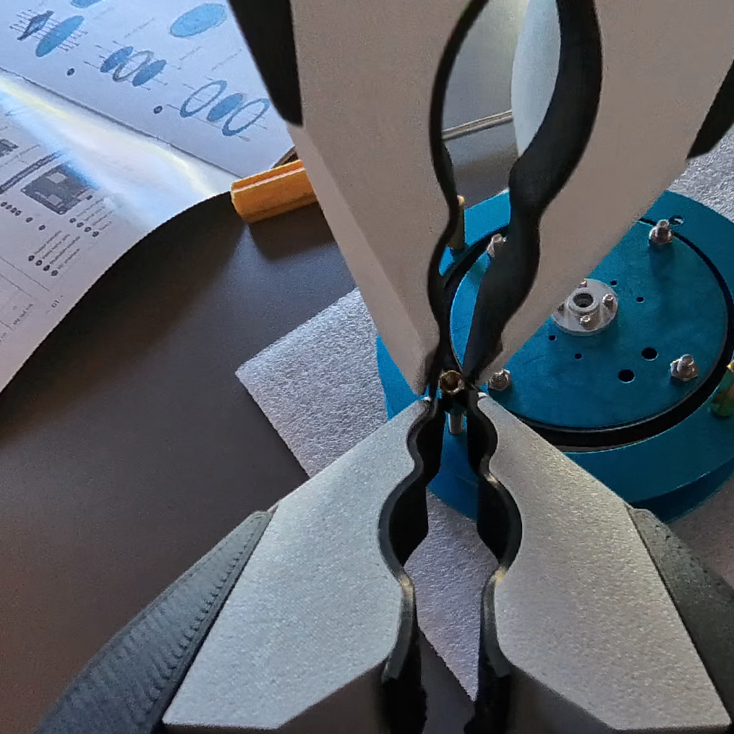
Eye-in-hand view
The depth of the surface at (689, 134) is 9.0 centimeters.
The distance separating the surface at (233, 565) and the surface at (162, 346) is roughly 18.2 centimeters.
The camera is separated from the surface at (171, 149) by 33.7 centimeters.
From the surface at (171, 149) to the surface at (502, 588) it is 31.6 centimeters.
